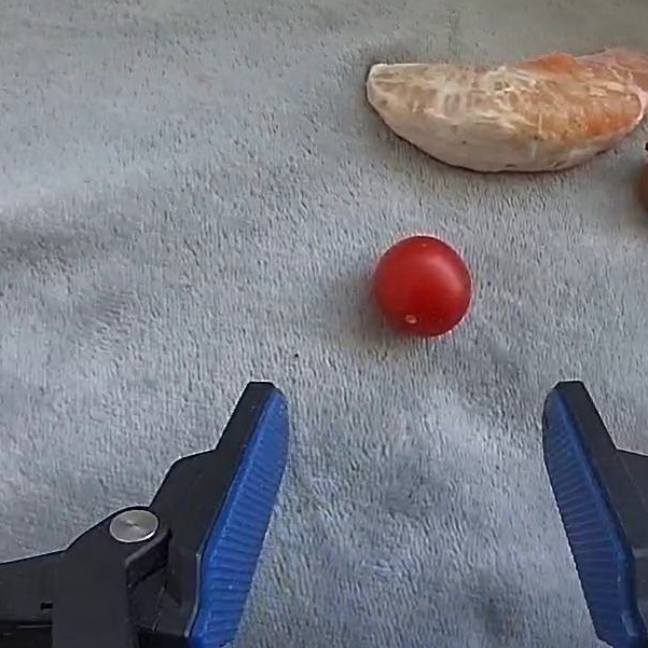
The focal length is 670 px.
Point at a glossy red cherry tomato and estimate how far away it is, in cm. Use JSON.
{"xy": [422, 301], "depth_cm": 16.0}
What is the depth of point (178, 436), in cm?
14.3
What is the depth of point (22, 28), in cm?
17.8
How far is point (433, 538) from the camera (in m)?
0.148
